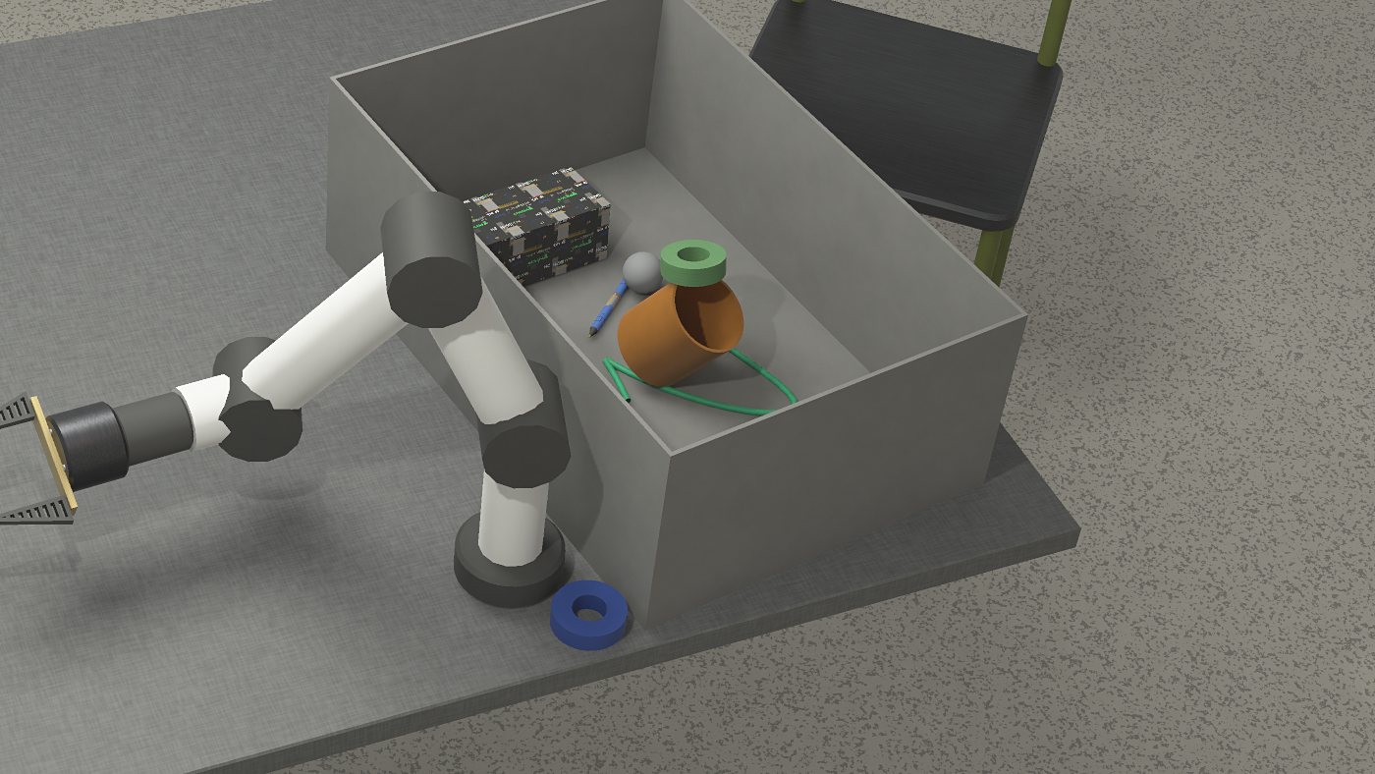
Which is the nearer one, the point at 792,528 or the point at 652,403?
the point at 792,528

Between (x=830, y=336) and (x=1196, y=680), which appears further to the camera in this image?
(x=1196, y=680)

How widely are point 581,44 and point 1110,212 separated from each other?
1.790 metres

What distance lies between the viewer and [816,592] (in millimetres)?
2383

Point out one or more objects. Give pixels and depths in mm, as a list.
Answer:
- mug [680,331]: 2470 mm

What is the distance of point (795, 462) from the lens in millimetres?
2295

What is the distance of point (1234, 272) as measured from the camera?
4.200 meters

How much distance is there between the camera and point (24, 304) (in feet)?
8.377

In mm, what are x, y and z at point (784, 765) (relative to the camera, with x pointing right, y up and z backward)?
(125, -491, -3333)

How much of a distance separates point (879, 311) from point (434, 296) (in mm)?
634

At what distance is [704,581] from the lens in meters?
2.332

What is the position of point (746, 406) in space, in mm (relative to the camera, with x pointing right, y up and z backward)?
(59, -19, -2556)

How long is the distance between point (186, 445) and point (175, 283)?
0.389 metres

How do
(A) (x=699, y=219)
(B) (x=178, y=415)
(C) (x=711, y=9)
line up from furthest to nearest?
(C) (x=711, y=9), (A) (x=699, y=219), (B) (x=178, y=415)

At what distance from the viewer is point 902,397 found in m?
2.331

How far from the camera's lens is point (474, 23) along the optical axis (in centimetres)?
299.4

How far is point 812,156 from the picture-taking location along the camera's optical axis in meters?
2.575

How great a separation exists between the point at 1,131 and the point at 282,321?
425mm
